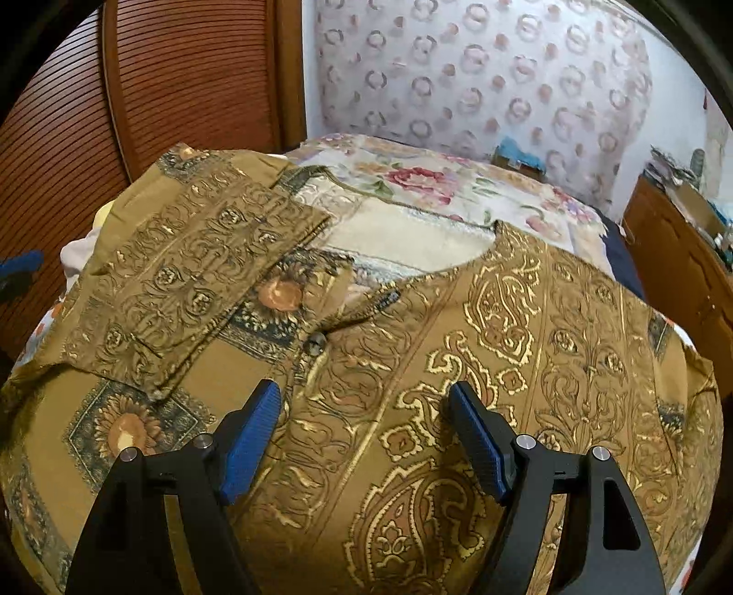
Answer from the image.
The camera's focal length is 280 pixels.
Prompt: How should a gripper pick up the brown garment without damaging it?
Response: Pinch a fold of the cloth gently and lift slowly so that the fabric doesn't snag or tear.

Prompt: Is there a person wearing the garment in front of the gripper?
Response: No, the garment is lying there with nobody wearing it.

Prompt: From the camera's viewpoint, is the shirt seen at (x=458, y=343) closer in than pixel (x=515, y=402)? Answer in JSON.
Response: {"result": false}

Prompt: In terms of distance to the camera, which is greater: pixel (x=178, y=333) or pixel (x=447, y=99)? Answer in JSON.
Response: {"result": "pixel (x=447, y=99)"}

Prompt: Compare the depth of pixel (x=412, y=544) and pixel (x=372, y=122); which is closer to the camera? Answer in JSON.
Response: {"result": "pixel (x=412, y=544)"}

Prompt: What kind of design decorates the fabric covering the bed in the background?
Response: It has a floral design with pinkish-red flowers and green leaves on a pale background.

